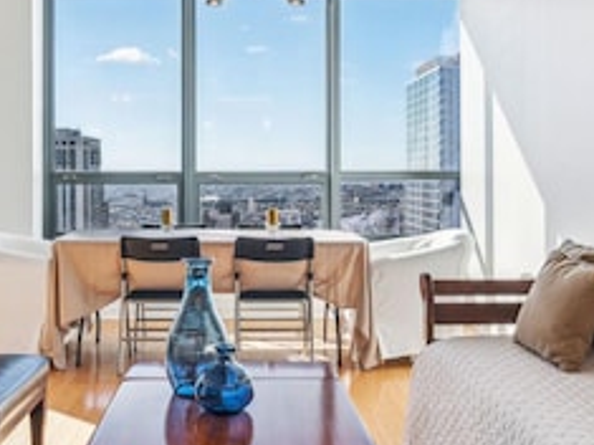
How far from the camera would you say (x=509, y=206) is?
5246 millimetres

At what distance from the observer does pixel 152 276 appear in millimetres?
4526

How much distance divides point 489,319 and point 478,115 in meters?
2.86

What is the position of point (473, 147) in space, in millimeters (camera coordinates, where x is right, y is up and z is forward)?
(1283, 546, 5958)

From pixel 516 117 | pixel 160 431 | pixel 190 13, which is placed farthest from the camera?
pixel 190 13

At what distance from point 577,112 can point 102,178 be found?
11.7 ft

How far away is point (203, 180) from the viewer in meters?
6.24

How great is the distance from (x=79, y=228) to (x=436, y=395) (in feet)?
13.1

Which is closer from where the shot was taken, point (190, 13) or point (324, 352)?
point (324, 352)

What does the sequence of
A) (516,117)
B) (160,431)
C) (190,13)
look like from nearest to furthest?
(160,431) < (516,117) < (190,13)

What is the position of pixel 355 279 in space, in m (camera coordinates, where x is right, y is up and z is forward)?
(0.33, -0.33, 4.68)

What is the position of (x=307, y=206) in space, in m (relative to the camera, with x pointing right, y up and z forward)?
(0.07, 0.13, 6.36)

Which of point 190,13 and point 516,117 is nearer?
point 516,117

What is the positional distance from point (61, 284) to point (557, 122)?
2.88 m

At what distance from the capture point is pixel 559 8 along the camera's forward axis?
4.37 meters

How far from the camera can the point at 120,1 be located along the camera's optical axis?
6.14m

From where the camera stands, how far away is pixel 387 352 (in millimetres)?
4848

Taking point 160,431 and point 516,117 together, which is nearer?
point 160,431

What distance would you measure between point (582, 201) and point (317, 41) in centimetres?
292

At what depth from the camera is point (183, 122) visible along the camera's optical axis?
6.20m

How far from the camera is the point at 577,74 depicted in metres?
4.13

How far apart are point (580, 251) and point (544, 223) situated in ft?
5.09

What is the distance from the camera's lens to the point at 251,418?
7.13ft
